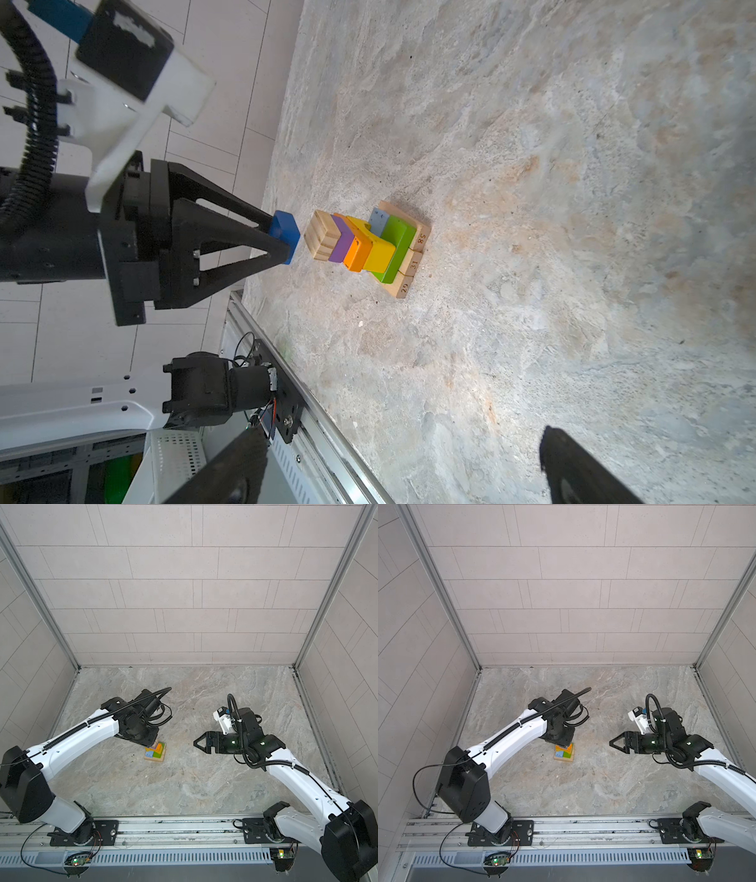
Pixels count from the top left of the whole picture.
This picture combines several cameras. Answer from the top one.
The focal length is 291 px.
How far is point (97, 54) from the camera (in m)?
0.13
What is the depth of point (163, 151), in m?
0.57
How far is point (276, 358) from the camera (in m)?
0.51
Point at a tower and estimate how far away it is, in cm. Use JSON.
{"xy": [359, 246], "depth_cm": 26.0}
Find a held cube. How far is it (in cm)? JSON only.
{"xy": [286, 232], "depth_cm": 23.3}
